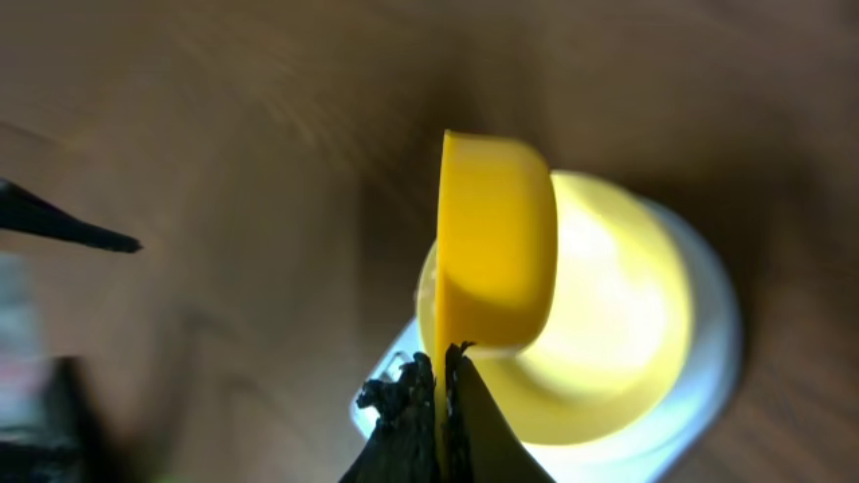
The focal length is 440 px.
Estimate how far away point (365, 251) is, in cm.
34.8
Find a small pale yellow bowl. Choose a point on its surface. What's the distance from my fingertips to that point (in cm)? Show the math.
Where the fingertips would meet: pixel (424, 399), depth ~ 9.5 cm
Small pale yellow bowl: pixel (595, 373), depth ~ 20.5 cm
Ahead = object depth - fingertip depth = 20.5 - 9.5 = 11.0 cm
Right of the fingertips ~ 8.0 cm
Down from the fingertips ~ 2.9 cm
Distance = sqrt(ahead**2 + right**2 + down**2) = sqrt(11.0**2 + 8.0**2 + 2.9**2) = 13.9 cm
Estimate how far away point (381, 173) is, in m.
0.362
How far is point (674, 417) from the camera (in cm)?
19.4
